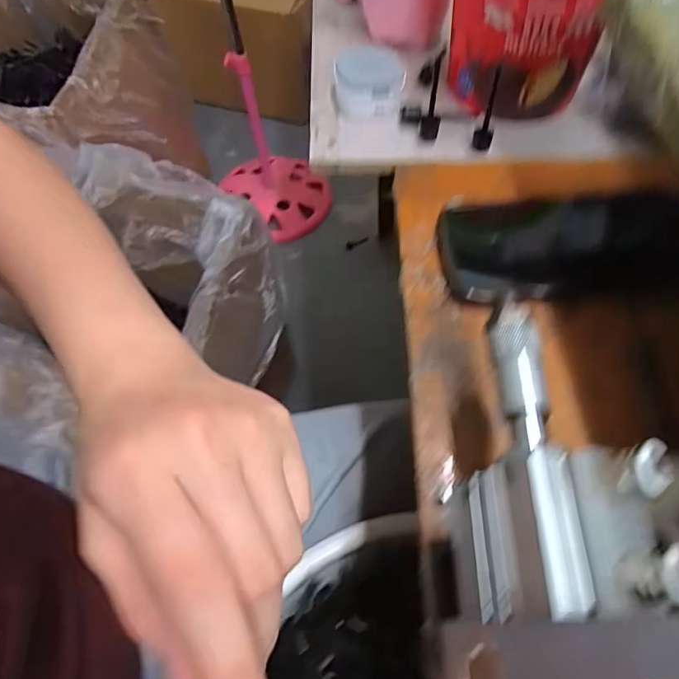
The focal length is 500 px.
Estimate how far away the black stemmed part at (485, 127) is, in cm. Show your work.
Opposite edges: (495, 68), (479, 153)
Real size ~ 6.3 cm
Apparent size = sqrt((495 - 479)**2 + (153 - 68)**2) = 86 px
Distance from the camera = focal length * real size / apparent size = 500 * 6.3 / 86 = 36.6 cm
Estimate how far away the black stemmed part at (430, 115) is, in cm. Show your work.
Opposite edges: (445, 47), (425, 143)
Real size ~ 7.2 cm
Apparent size = sqrt((445 - 425)**2 + (143 - 47)**2) = 98 px
Distance from the camera = focal length * real size / apparent size = 500 * 7.2 / 98 = 36.7 cm
